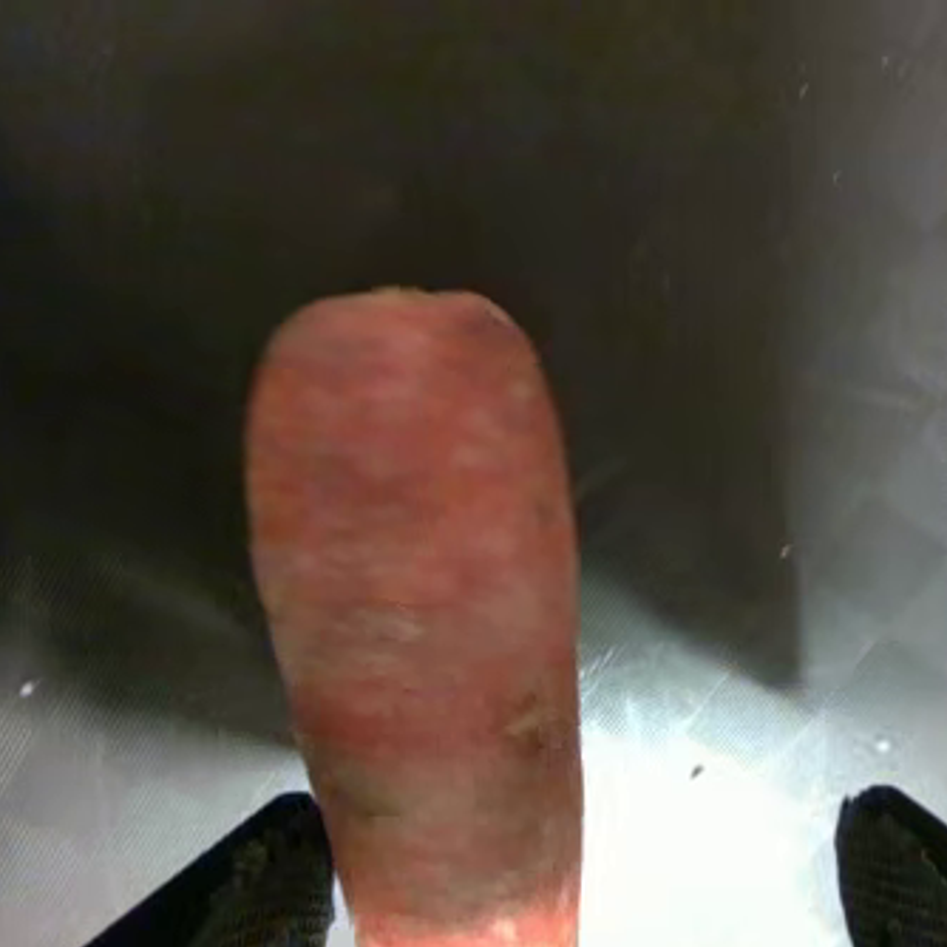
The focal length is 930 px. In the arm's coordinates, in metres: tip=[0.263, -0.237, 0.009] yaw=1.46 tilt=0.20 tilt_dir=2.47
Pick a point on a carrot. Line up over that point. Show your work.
Carrot: pixel (406, 480)
Where the gripper would land: (566, 753)
Offset right in the image: about -0.015 m
Offset up in the image: about 0.040 m
Image right, in the arm's axes = (cos(yaw), sin(yaw)) = (cos(1.46), sin(1.46)) = (0.111, 0.994)
Image up, in the arm's axes = (-sin(yaw), cos(yaw)) = (-0.994, 0.111)
Move = offset right * image right + offset up * image up = -0.015 * (0.111, 0.994) + 0.040 * (-0.994, 0.111) = (-0.041, -0.010) m
New position = tip + move = (0.263, -0.237) + (-0.041, -0.010) = (0.222, -0.247) m
Length of the move = sqrt((-0.041)^2 + (-0.010)^2) = 0.042 m
Lined up already (within 0.02 m)? 0.042 >= 0.02, so no
